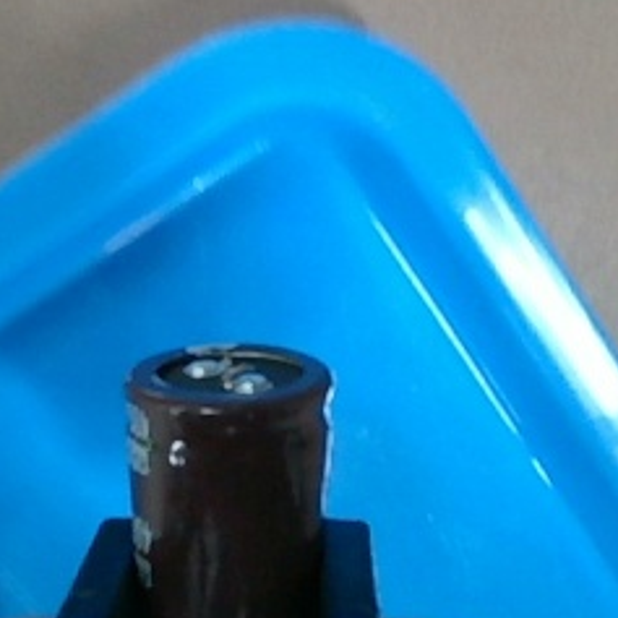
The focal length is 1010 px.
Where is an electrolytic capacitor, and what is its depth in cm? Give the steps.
Pixel: (225, 418)
Edges: (142, 578), (316, 578)
Size in the image = 316 - 142 = 174 px
Physical size: about 2.5 cm
Depth = focal length * physical size / size in the image = 1010 * 2.5 / 174 = 14.5 cm
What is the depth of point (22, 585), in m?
0.221
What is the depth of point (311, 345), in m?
0.212
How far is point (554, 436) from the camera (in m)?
0.207
